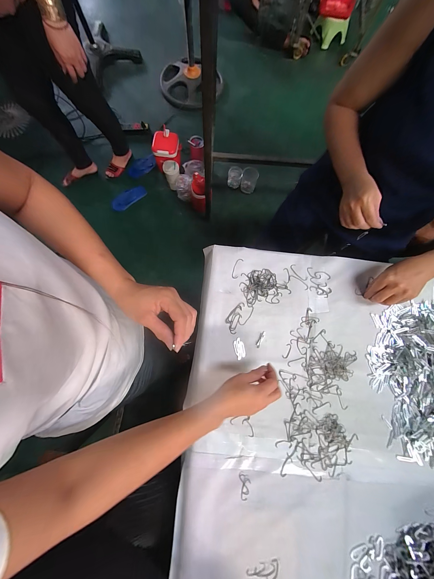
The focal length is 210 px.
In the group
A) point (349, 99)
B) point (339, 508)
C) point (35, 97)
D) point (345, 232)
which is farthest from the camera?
point (35, 97)

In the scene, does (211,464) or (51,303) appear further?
(211,464)

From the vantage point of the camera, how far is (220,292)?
1.594 ft

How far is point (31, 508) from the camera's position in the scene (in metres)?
0.211

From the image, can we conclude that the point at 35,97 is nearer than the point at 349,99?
No

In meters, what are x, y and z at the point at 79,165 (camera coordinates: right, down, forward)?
(-0.832, -0.753, 1.260)

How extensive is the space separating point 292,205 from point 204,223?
0.740 m

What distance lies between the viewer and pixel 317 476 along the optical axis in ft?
1.378

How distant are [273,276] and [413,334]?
338mm

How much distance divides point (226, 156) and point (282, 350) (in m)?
1.042

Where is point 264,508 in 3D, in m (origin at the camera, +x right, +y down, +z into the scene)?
(0.093, 0.432, 0.411)

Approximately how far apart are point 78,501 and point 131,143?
5.609ft

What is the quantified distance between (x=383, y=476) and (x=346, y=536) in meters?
0.133

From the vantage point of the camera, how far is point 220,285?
491 mm

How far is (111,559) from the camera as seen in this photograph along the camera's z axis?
31.0 cm

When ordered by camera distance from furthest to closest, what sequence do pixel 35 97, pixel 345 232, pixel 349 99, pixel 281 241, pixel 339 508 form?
pixel 35 97 > pixel 281 241 > pixel 345 232 > pixel 349 99 > pixel 339 508

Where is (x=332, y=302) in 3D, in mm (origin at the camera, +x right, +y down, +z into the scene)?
(272, 31, 492)

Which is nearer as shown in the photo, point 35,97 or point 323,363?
point 323,363

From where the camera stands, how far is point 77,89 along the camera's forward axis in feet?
2.954

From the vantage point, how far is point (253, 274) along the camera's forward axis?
0.498 m

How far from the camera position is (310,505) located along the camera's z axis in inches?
16.28

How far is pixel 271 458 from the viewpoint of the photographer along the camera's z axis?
42.9 centimetres

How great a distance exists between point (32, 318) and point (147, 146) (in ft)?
5.171
